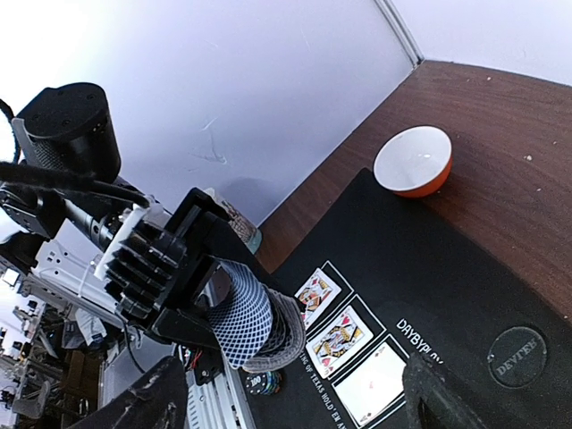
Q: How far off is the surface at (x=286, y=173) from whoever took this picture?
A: Around 0.683 m.
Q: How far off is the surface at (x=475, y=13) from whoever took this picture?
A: Around 0.386 m.
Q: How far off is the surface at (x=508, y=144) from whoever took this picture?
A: Around 0.349 m.
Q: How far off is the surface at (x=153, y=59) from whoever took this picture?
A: Around 0.482 m.
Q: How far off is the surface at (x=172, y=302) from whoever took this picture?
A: Around 0.171 m.
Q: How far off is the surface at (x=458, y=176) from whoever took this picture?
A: Around 0.383 m.
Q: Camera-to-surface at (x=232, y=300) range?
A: Around 0.170 m.
